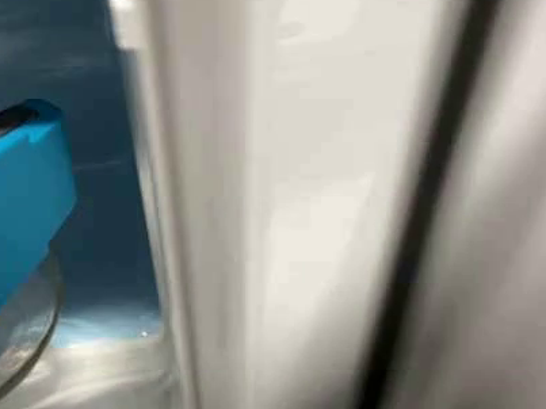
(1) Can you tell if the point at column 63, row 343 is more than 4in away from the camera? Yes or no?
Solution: yes
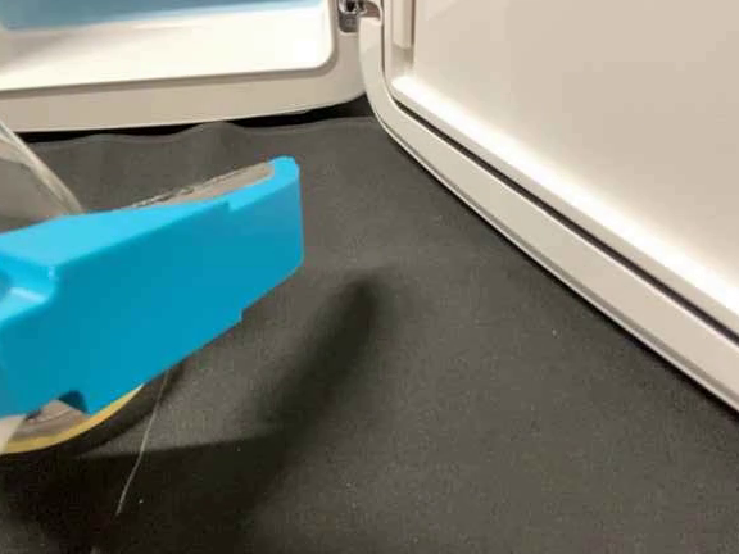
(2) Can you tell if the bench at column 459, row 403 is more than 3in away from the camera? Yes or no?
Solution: yes
